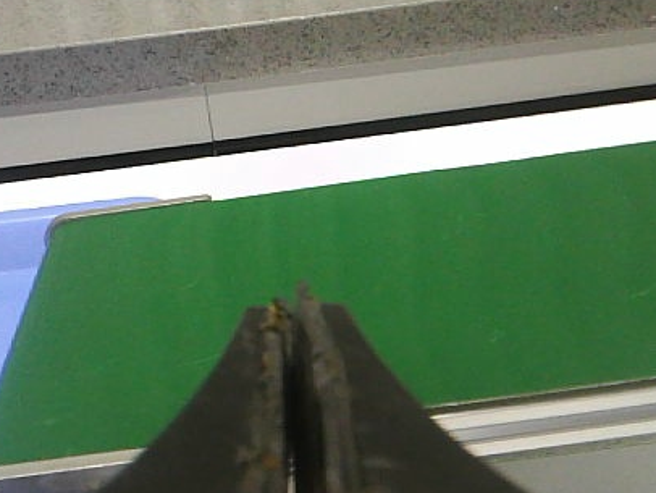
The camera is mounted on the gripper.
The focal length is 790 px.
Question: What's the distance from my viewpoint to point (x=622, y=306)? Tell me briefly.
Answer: 28.8 centimeters, roughly.

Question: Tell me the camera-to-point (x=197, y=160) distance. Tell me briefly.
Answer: Roughly 56.0 centimeters.

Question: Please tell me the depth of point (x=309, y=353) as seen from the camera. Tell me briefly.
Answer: 10.3 centimeters, roughly.

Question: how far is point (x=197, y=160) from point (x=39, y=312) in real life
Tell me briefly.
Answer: Estimated: 26.4 centimeters.

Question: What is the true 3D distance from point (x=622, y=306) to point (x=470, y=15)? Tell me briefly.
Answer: Around 30.1 centimeters.

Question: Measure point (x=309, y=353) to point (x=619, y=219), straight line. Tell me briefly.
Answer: They're about 26.0 centimeters apart.

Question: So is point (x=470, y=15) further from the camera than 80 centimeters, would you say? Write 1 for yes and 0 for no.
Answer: 0

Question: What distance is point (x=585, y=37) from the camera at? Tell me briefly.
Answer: I'd estimate 55.8 centimeters.

